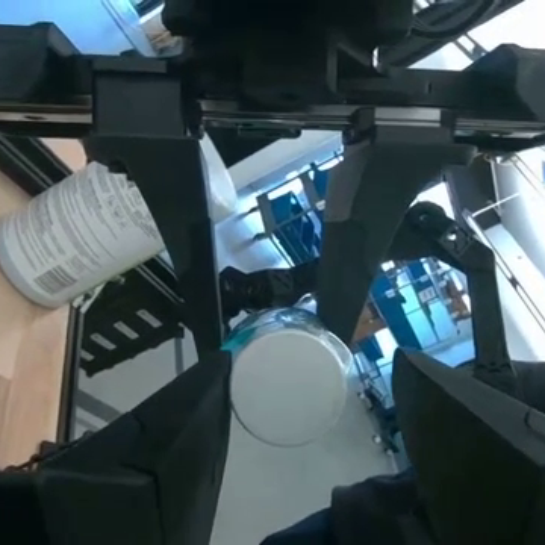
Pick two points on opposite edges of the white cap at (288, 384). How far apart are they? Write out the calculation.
Real size ≈ 2.3 cm
Edge pixels: (282, 446), (295, 329)
Size in pixels = sqrt((295 - 282)^2 + (446 - 329)^2) = 118 px
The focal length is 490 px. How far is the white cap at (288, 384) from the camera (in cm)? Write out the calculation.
Distance from the camera = focal length * real size / size in pixels = 490 * 2.3 / 118 = 9.6 cm
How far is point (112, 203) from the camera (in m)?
0.423
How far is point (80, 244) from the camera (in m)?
0.437
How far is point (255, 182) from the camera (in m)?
4.616
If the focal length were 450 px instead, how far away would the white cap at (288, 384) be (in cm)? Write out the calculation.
Distance from the camera = focal length * real size / size in pixels = 450 * 2.3 / 118 = 8.8 cm
